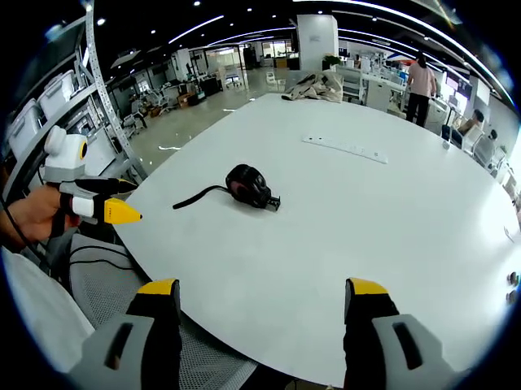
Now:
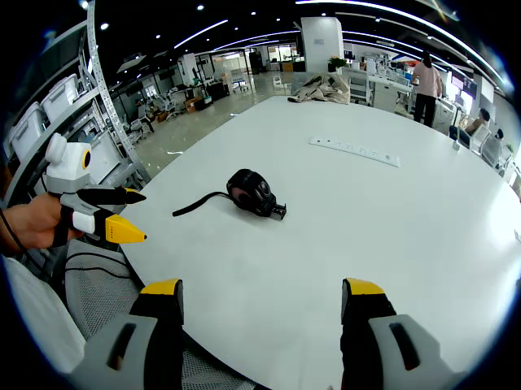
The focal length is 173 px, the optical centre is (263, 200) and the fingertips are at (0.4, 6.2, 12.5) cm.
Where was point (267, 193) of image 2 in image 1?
[263, 186]
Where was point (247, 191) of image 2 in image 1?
[244, 184]
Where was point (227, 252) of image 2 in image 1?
[226, 241]
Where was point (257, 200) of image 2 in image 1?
[254, 192]
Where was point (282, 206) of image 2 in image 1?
[277, 198]
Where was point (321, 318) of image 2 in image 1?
[317, 306]
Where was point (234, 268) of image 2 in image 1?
[233, 256]
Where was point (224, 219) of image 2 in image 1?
[222, 212]
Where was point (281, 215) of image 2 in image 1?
[275, 207]
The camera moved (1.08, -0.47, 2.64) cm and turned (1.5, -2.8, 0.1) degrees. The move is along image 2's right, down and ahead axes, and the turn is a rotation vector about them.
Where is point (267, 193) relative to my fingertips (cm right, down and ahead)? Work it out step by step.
In image 1: (263, 186)
Lens distortion: small
Without the rotation = (263, 186) rotated by (-1.5, 2.8, -0.1) degrees = (271, 191)
Disparity in x = 271 - 267 = 4 px, too small to triangulate
Depth ≈ 31.7 cm
Right of the camera = (x - centre x) * depth / focal length = (267 - 263) * 31.7 / 173 = 0.7 cm
Down from the camera = (y - centre y) * depth / focal length = (193 - 200) * 31.7 / 173 = -1.3 cm
Offset = (right, down, depth) - fingertips = (0.7, -1.3, 31.7) - (0.4, 6.2, 12.5) = (0.3, -7.5, 19.2) cm
Is that point where the fingertips would close? no
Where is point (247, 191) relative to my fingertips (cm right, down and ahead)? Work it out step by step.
In image 1: (244, 184)
Lens distortion: small
Without the rotation = (244, 184) rotated by (-1.5, 2.8, -0.1) degrees = (253, 189)
Disparity in x = 253 - 247 = 6 px, too small to triangulate
Depth ≈ 30.8 cm
Right of the camera ≈ -3.0 cm
Down from the camera ≈ -1.7 cm
Offset = (right, down, depth) - fingertips = (-3.0, -1.7, 30.8) - (0.4, 6.2, 12.5) = (-3.4, -7.9, 18.3) cm
Is that point where the fingertips would close? no
